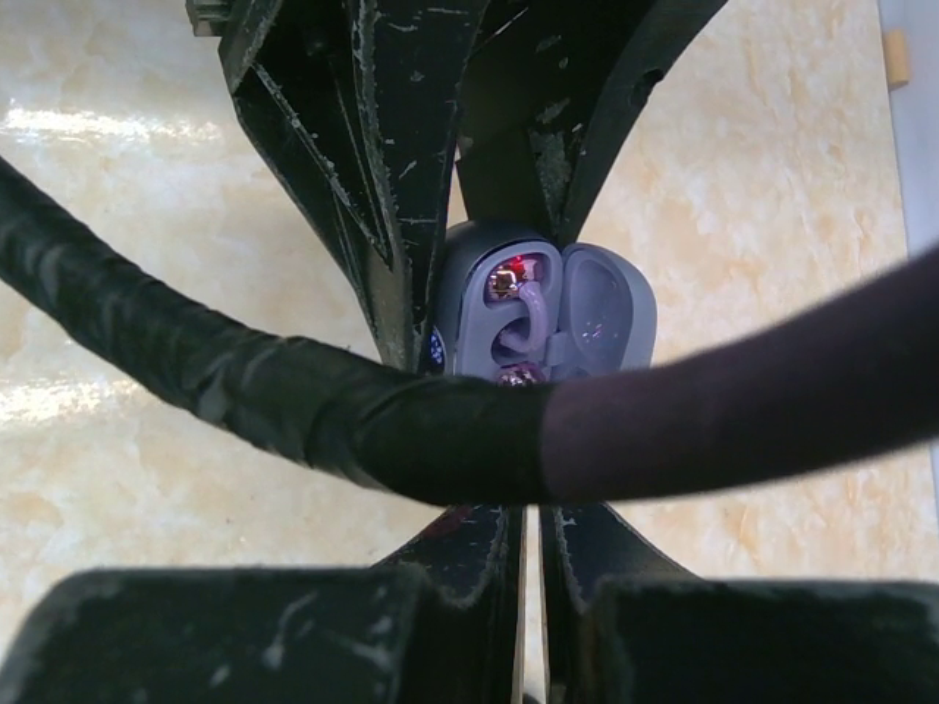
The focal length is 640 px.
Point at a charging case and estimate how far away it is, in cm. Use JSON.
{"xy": [596, 289], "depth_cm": 14.5}
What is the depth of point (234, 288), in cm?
32.8
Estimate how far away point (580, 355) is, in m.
0.15
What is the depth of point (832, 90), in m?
0.57
